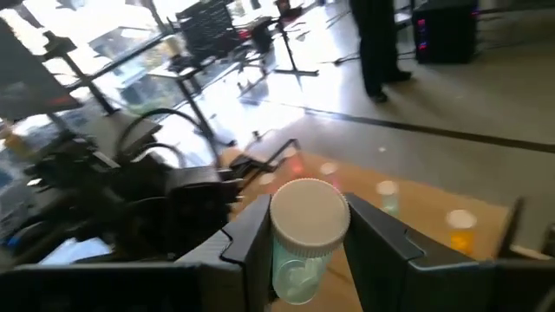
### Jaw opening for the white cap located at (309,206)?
roughly 2.5 centimetres

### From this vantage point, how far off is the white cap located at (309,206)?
It's roughly 9.1 centimetres from the lens.

